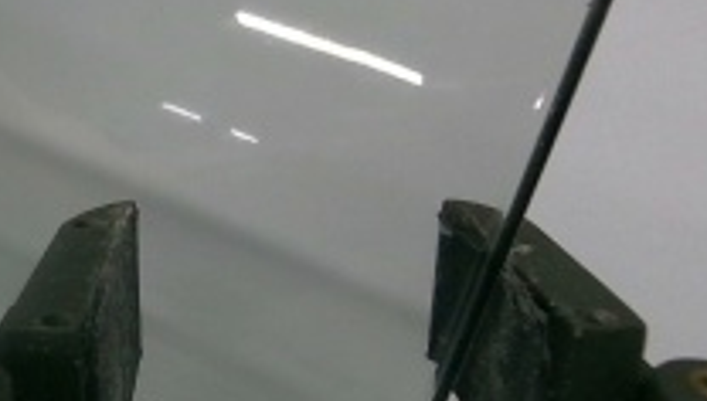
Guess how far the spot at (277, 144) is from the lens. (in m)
About 0.198 m
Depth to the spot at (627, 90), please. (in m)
About 0.200 m
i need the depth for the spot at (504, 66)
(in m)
About 0.204 m
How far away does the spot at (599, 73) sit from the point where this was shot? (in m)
About 0.203 m
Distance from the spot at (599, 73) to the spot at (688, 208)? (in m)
About 0.042 m
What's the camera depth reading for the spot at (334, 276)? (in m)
About 0.180 m
